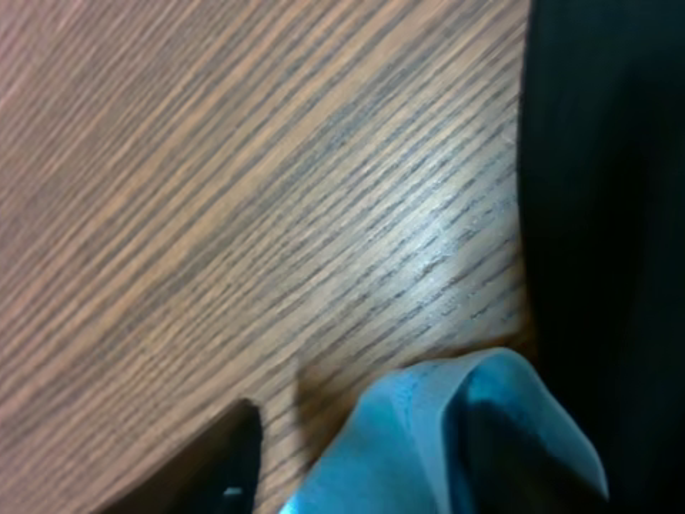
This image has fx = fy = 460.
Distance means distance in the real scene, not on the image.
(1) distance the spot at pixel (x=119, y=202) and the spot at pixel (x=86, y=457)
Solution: The segment joining the spot at pixel (x=119, y=202) and the spot at pixel (x=86, y=457) has a length of 7.7 cm.
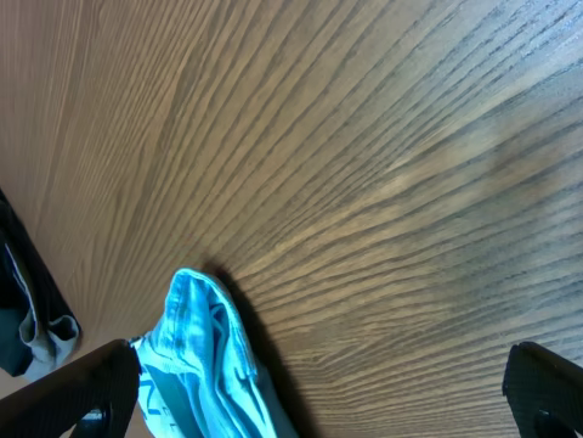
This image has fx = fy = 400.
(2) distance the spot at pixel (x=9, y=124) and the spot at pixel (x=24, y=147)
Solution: The segment joining the spot at pixel (x=9, y=124) and the spot at pixel (x=24, y=147) has a length of 3.7 cm.
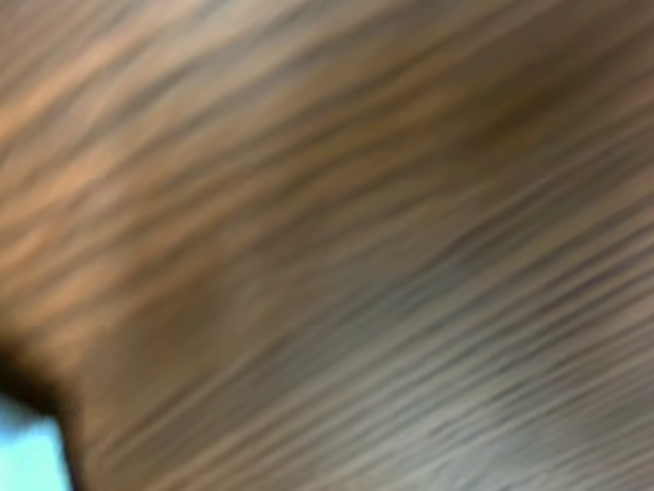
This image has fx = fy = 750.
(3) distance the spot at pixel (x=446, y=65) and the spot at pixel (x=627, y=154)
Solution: The segment joining the spot at pixel (x=446, y=65) and the spot at pixel (x=627, y=154) has a length of 3.8 cm.
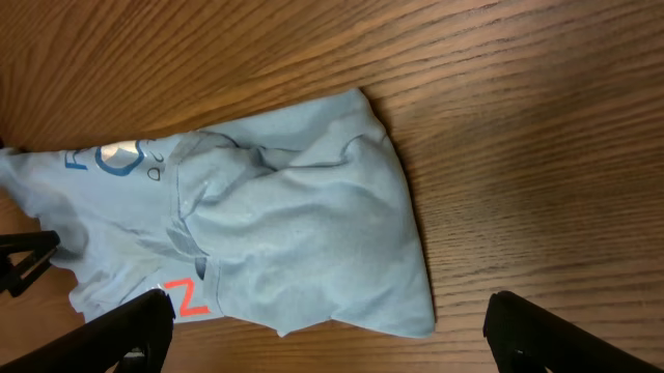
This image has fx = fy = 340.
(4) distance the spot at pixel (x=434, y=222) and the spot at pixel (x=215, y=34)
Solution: The segment joining the spot at pixel (x=434, y=222) and the spot at pixel (x=215, y=34) has a length of 20.1 cm.
